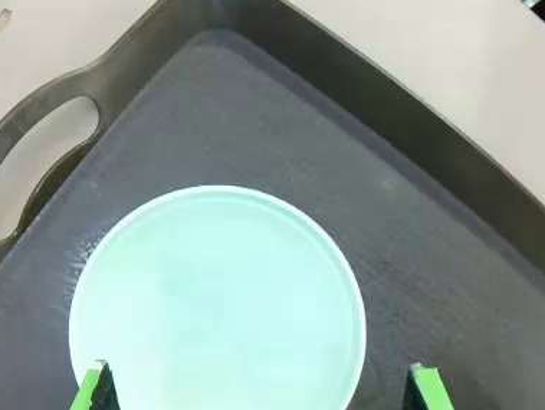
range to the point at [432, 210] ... 28 cm
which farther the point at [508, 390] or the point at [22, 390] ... the point at [508, 390]
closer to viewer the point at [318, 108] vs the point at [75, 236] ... the point at [75, 236]
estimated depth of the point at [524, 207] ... 26 cm
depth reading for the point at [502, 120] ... 30 cm
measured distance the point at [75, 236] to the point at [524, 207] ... 23 cm
